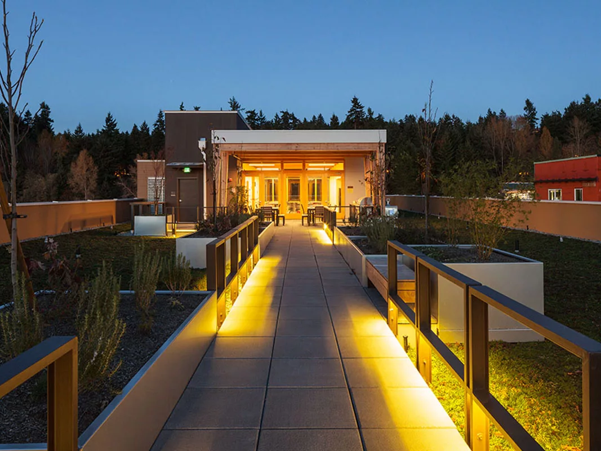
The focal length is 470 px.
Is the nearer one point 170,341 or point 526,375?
point 170,341

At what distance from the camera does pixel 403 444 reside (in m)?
2.62

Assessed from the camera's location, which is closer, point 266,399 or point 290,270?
point 266,399

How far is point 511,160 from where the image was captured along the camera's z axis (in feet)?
20.0

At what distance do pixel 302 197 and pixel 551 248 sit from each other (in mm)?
12969

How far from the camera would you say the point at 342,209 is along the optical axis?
69.8 feet

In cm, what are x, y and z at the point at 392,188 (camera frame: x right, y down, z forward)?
(875, -352, 4525)

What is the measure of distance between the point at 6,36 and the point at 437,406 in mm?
3913

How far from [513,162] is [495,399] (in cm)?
479

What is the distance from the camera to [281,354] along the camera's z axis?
13.6 ft

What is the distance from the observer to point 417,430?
2.78 metres

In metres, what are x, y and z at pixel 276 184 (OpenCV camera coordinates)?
(-1.15, -1.99, 23.07)

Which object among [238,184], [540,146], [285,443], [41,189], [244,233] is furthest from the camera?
[540,146]

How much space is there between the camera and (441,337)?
4.56 metres

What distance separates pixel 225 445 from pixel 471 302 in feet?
5.01

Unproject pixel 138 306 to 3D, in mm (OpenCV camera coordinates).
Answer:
(-1433, 721, 4194)

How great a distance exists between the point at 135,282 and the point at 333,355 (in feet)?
6.11

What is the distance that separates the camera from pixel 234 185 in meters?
19.8

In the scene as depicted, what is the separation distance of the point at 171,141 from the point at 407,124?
1568 inches

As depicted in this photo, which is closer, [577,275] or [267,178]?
[577,275]

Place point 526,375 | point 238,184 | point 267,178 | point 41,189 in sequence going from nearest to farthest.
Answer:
point 526,375
point 238,184
point 267,178
point 41,189

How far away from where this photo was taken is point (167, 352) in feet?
9.74

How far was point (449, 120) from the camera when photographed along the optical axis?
51544 millimetres
